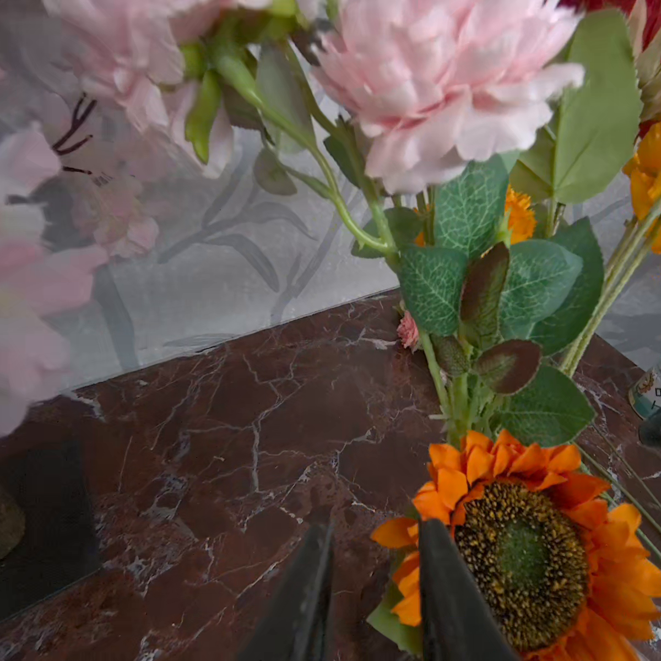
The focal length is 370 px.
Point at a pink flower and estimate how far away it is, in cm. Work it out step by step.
Pixel: (446, 81)
Edges: (332, 96), (555, 96)
Size in the image = 555 - 332 = 223 px
Actual size ≈ 5.8 cm
Distance = focal length × actual size / size in the image = 370 × 5.8 / 223 = 9.6 cm
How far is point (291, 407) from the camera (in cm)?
48.2
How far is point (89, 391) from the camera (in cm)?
43.7
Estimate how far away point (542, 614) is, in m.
0.137
